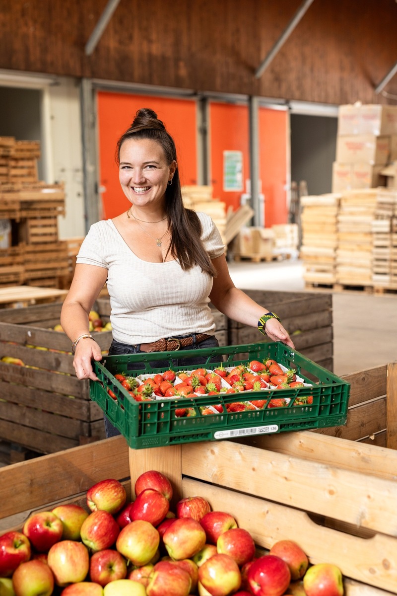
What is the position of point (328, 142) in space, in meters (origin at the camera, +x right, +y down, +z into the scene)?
(3.47, -4.16, 18.91)

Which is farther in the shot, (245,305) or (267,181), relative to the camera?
(267,181)

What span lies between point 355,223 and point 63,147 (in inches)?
205

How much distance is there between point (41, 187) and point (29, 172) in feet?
0.74

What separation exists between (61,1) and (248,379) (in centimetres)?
1116

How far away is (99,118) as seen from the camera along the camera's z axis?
41.8 feet

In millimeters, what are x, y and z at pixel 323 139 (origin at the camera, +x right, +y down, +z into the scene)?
(3347, -4252, 18969)

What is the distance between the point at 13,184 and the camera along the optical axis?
7.91 m

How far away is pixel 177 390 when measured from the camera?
195 centimetres

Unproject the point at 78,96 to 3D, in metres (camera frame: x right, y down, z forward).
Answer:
(-2.09, -3.51, 12.30)

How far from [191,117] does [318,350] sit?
10.2 metres

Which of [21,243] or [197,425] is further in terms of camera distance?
[21,243]

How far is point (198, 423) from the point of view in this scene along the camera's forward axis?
172 cm

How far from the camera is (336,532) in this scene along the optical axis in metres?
1.58

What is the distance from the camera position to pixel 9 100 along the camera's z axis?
12.6 metres

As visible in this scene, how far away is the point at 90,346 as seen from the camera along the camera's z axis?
201cm

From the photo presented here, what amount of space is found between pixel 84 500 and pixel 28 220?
21.8 ft

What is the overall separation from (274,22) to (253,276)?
6.24 meters

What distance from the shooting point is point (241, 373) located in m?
2.13

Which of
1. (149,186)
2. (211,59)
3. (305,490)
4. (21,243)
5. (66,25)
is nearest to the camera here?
(305,490)

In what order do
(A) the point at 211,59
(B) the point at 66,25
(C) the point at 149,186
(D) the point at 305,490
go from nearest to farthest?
(D) the point at 305,490 < (C) the point at 149,186 < (B) the point at 66,25 < (A) the point at 211,59

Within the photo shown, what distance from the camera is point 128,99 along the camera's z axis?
13.2 m

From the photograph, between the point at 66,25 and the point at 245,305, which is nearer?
the point at 245,305
